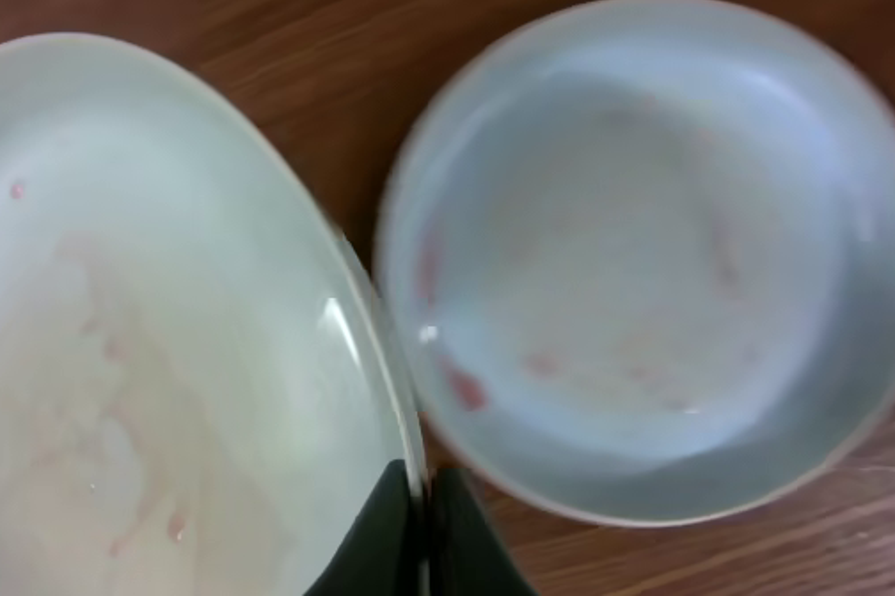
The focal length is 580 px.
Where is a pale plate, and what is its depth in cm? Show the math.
Location: (659, 247)
Endpoints: (575, 9), (749, 507)
Span in pixels = √((749 - 575)² + (507 - 9)²) = 528 px
Real span ≈ 18.7 cm
Depth = focal length × real span / span in pixels = 580 × 18.7 / 528 = 20.5 cm
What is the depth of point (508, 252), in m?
0.228
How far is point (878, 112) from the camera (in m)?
0.195
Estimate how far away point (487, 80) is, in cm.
20.8
